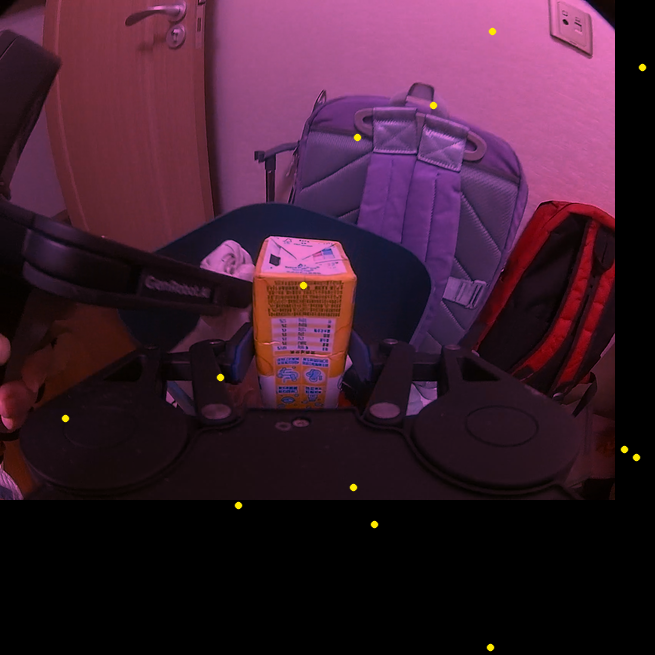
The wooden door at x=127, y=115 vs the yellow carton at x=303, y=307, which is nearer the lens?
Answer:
yellow carton
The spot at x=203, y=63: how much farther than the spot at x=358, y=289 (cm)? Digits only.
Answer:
15.9
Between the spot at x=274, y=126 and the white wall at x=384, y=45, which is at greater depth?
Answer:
spot at x=274, y=126
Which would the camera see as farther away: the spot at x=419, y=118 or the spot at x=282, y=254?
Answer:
spot at x=419, y=118
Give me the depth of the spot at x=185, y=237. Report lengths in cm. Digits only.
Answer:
25.8
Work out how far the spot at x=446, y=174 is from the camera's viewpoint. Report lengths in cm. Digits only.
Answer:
26.0
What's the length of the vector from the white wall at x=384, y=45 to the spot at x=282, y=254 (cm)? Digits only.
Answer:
45.8
